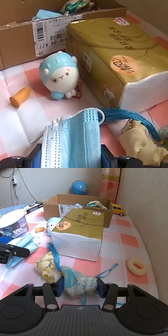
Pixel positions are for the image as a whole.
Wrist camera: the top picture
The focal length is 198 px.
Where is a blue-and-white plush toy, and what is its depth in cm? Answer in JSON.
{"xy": [59, 76], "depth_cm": 21.6}
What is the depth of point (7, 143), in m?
0.20
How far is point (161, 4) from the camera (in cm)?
35.5
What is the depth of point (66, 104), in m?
0.23
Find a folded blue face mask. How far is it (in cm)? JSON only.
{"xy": [74, 146], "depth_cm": 13.8}
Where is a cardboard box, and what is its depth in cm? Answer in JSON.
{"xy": [32, 41], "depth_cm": 25.8}
